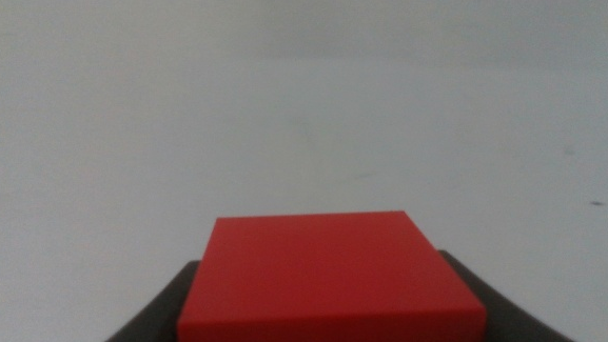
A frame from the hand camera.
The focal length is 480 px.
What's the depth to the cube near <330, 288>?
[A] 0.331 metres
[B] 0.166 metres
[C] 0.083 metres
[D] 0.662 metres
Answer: C
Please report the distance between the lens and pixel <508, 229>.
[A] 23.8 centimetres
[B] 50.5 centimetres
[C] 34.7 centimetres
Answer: A
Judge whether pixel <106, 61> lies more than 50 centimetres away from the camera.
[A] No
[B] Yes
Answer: A
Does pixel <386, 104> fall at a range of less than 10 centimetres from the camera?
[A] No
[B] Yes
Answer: A
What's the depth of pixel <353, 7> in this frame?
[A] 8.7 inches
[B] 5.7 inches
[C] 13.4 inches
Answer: A
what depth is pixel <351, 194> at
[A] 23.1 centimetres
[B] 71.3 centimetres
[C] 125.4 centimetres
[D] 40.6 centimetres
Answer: A
